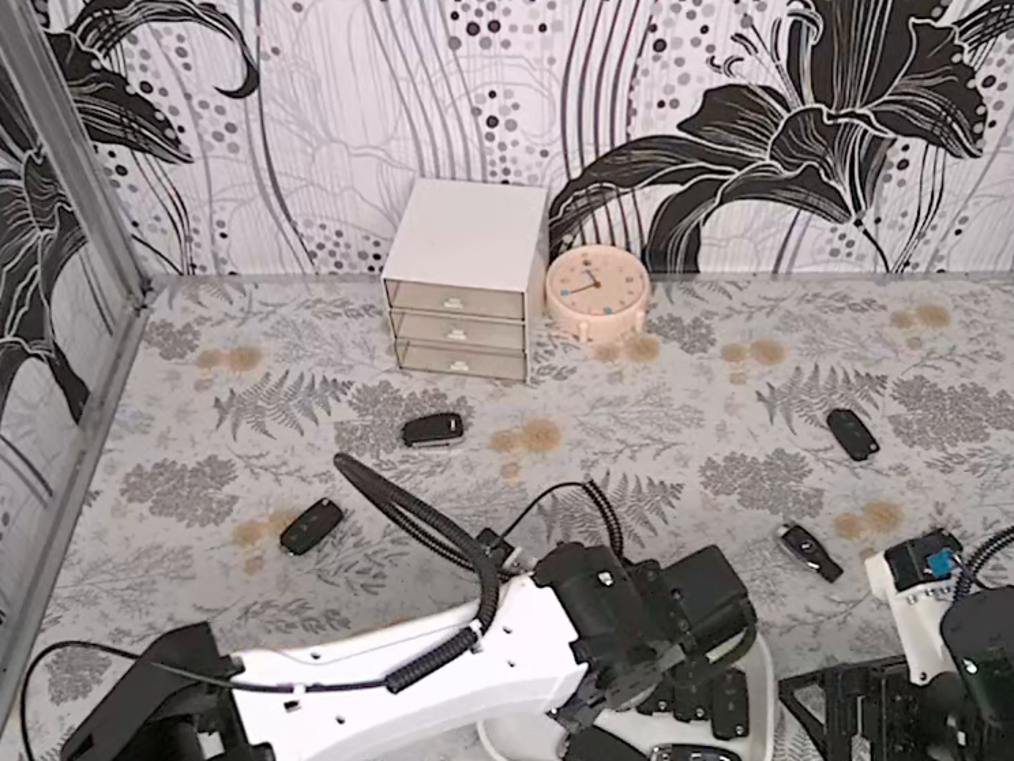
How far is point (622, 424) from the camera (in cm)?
110.3
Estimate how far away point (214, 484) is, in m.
1.053
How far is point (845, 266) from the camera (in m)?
1.262
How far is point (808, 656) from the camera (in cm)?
92.7
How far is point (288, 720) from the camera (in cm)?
44.9
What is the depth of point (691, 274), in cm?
126.4
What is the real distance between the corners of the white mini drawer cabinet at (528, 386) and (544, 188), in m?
0.225
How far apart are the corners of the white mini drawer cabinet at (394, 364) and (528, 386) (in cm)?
15.9
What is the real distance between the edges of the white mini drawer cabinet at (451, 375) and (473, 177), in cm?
23.0
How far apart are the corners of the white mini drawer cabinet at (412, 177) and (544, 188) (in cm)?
15.3
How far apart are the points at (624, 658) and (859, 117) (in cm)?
77.1
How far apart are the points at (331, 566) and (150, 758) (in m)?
0.516
